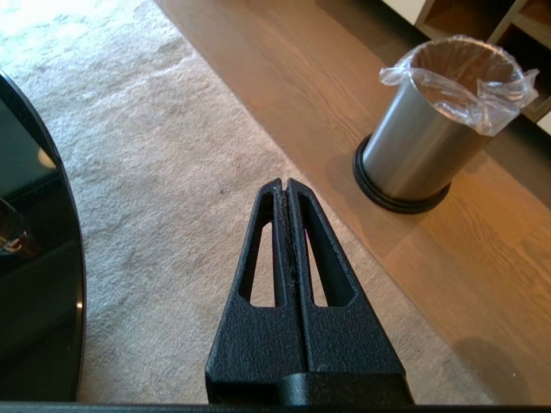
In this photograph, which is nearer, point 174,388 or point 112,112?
point 174,388

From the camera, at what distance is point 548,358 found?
0.749 m

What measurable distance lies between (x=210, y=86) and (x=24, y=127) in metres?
0.670

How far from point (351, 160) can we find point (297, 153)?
0.132 m

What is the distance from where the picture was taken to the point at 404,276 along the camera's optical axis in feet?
2.623

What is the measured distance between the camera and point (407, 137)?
0.711 meters

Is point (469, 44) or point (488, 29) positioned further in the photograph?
point (488, 29)

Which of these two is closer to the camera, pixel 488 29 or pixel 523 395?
pixel 523 395

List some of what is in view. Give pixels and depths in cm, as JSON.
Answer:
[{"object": "grey rug", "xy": [160, 172], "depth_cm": 86.2}, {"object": "wooden floor", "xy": [516, 258], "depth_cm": 84.0}, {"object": "trash bin", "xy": [421, 152], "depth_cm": 70.9}]

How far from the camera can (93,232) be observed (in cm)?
78.2

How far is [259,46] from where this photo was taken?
1.086m

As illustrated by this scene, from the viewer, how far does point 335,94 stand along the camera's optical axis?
1022 mm

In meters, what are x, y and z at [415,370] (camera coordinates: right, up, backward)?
(0.262, -0.308, -0.711)

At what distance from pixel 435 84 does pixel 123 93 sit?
74.8cm

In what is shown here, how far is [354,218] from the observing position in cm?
85.3

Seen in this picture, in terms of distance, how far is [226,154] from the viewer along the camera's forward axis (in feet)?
2.948

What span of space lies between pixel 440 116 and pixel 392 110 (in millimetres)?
120

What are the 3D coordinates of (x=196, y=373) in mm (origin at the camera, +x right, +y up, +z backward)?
(-146, -308, -674)
